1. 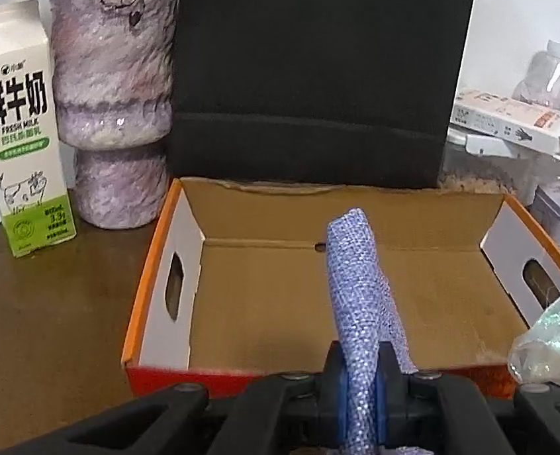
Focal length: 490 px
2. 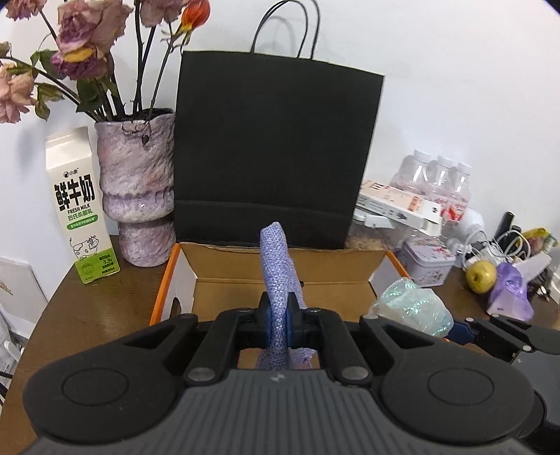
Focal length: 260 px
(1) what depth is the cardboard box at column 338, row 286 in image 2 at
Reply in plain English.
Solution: The cardboard box at column 338, row 286 in image 2 lies at roughly 0.417 m from the camera.
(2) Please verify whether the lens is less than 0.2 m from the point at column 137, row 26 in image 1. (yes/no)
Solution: No.
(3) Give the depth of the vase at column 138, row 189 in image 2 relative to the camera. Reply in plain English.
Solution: The photo places the vase at column 138, row 189 in image 2 at a depth of 0.309 m.
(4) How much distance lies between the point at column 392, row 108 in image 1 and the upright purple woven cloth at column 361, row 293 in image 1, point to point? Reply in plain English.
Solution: The distance separating the point at column 392, row 108 in image 1 and the upright purple woven cloth at column 361, row 293 in image 1 is roughly 0.319 m.
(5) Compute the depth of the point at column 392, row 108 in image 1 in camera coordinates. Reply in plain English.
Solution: The point at column 392, row 108 in image 1 sits 0.426 m from the camera.
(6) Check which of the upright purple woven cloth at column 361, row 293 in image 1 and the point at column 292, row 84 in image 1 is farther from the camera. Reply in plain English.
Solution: Comparing how far the upright purple woven cloth at column 361, row 293 in image 1 and the point at column 292, row 84 in image 1 are from the camera, the farther is the point at column 292, row 84 in image 1.
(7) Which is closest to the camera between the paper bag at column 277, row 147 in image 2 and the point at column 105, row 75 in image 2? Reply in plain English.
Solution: Checking the paper bag at column 277, row 147 in image 2 against the point at column 105, row 75 in image 2, the one with less depth is the point at column 105, row 75 in image 2.
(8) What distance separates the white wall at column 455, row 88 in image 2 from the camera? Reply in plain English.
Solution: The white wall at column 455, row 88 in image 2 has a depth from the camera of 0.364 m.
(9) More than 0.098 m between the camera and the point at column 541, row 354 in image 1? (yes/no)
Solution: Yes.
